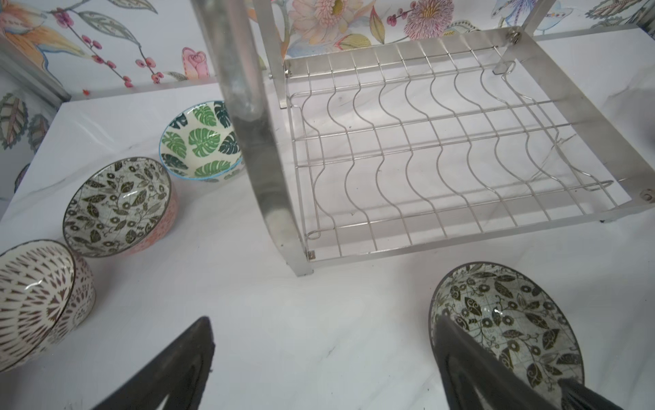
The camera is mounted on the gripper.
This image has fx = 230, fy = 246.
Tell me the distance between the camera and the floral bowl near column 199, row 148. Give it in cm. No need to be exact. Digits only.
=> 34
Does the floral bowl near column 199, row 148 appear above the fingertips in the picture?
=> yes
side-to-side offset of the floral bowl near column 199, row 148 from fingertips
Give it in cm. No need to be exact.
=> 18 to the left
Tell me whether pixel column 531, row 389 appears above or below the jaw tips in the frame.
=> below
